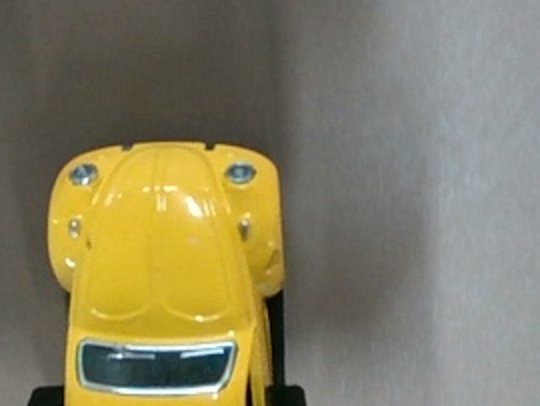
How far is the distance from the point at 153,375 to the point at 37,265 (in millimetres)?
51

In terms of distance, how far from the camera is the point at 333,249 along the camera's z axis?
16.8cm

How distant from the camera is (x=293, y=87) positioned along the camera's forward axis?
16.0cm

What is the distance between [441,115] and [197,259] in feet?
0.20

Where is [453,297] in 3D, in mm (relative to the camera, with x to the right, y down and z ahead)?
(39, 20, 171)

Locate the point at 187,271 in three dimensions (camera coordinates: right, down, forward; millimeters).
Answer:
(-14, 11, 133)

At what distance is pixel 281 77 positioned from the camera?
0.522 ft

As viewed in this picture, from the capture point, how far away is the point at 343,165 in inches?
6.44

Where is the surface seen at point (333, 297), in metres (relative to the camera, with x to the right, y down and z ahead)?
(0.013, 0.020, 0.171)

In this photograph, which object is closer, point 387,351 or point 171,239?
point 171,239

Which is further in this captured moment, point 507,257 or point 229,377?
point 507,257

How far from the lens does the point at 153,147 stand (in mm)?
138

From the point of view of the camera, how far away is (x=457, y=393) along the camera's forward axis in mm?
176

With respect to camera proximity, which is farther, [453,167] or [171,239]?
[453,167]

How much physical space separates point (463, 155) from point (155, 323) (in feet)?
0.24

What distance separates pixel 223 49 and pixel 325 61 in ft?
0.07

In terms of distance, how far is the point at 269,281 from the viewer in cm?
14.6

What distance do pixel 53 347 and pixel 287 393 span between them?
54 millimetres

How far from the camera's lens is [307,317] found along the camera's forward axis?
0.564ft

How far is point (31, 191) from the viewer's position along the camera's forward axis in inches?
6.47
